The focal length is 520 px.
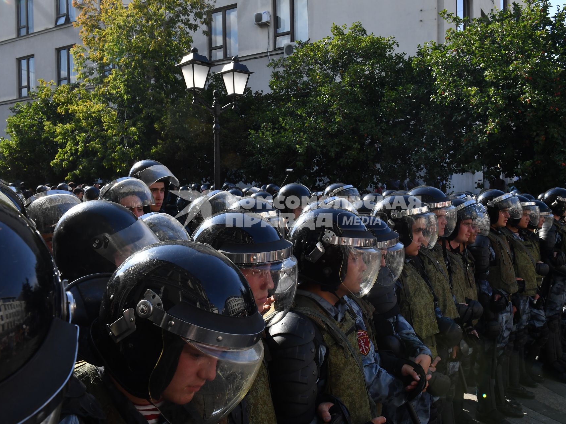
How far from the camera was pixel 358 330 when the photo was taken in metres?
2.92

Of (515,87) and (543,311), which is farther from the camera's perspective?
(515,87)

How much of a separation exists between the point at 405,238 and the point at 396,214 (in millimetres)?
230

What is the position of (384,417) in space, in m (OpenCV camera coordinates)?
(0.50, 1.02, 2.55)

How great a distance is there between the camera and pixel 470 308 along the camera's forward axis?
4.52m

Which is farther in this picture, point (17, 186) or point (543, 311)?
point (17, 186)

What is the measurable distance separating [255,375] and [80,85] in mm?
21157

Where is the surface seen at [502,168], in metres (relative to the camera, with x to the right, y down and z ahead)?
(5.60, -1.10, 13.05)

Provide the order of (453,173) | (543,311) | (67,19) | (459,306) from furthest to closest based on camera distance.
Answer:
(67,19)
(453,173)
(543,311)
(459,306)

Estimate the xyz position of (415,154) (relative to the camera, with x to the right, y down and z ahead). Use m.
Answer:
(3.62, -1.57, 14.06)

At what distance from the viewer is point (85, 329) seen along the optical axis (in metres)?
1.85

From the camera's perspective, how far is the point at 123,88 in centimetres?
1702

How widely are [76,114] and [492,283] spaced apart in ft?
55.9

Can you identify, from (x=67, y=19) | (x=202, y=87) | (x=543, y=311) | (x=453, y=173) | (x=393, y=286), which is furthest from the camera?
(x=67, y=19)

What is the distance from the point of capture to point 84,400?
137 cm

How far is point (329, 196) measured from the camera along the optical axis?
723 centimetres

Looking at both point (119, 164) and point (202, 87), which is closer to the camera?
point (202, 87)

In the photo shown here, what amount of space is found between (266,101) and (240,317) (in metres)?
16.7

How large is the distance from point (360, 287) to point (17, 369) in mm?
2110

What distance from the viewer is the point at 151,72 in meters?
17.3

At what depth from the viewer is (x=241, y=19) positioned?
2106 centimetres

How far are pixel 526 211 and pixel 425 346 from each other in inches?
166

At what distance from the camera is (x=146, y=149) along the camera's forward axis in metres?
17.8
